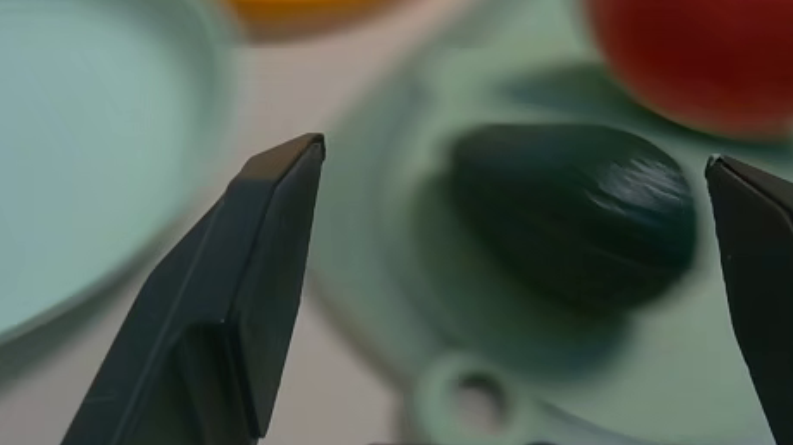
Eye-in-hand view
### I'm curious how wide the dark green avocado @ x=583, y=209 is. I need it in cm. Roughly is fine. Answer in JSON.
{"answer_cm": 7}

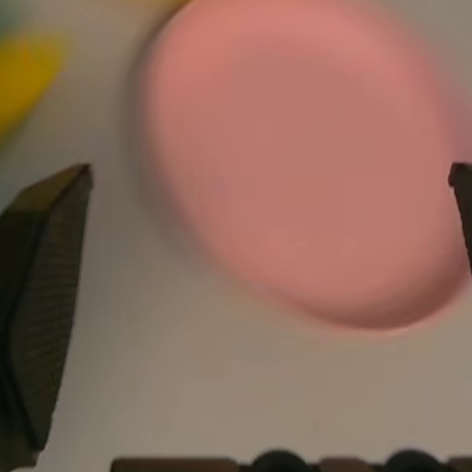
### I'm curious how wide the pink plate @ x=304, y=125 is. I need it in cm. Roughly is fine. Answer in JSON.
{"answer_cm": 19}

